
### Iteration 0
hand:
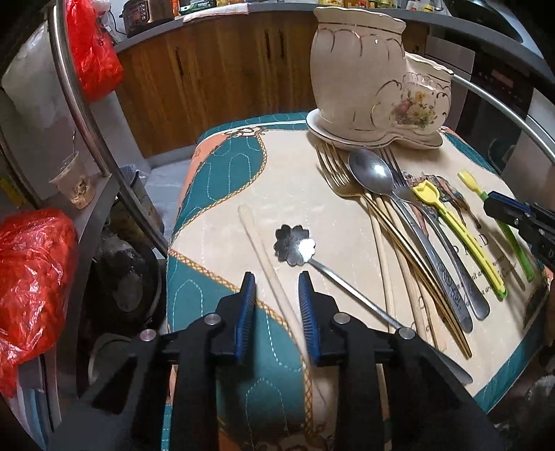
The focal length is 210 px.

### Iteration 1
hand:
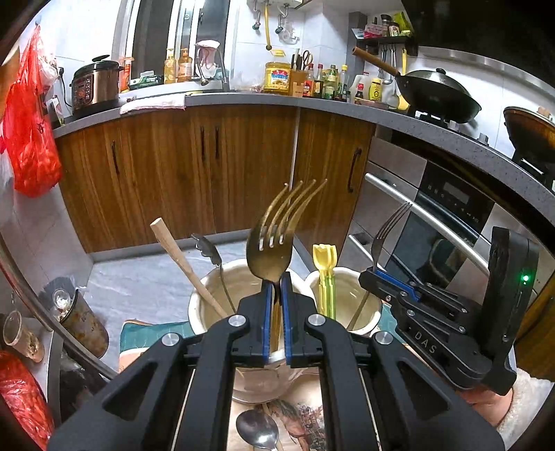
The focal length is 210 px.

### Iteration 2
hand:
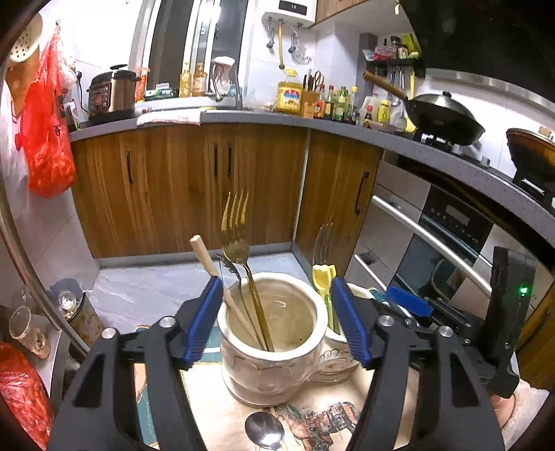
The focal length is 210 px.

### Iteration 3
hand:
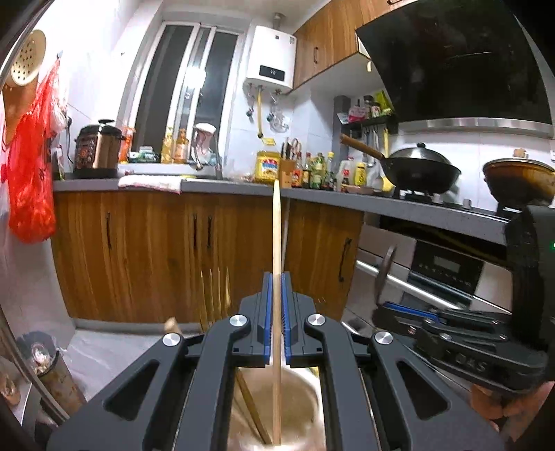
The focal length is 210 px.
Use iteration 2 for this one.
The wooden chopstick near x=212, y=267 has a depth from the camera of 14.2 cm.
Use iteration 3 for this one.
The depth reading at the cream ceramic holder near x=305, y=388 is 12.2 cm.
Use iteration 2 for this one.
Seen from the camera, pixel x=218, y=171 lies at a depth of 91.8 cm.
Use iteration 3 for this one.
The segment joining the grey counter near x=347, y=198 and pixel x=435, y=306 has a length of 41.2 cm.
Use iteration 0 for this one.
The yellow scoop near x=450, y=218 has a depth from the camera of 14.7 cm.
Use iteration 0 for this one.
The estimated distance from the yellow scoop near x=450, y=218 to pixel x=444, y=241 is 3.2 cm.
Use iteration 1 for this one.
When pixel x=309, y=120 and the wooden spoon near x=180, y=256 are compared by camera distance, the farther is pixel x=309, y=120.
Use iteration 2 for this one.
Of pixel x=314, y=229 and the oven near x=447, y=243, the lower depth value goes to the oven near x=447, y=243.
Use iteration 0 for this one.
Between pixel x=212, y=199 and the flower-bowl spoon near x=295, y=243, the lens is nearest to the flower-bowl spoon near x=295, y=243.
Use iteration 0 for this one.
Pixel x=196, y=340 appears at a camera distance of 6.5 cm.
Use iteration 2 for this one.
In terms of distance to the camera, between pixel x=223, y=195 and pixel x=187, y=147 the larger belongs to pixel x=223, y=195.
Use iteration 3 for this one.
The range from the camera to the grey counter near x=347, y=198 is 63.3 cm.
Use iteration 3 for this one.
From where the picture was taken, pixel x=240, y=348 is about 6.8 cm away.
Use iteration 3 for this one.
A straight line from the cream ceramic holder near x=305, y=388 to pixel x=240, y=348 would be 9.8 cm long.
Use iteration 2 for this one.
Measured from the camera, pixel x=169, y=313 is 83.2 cm away.
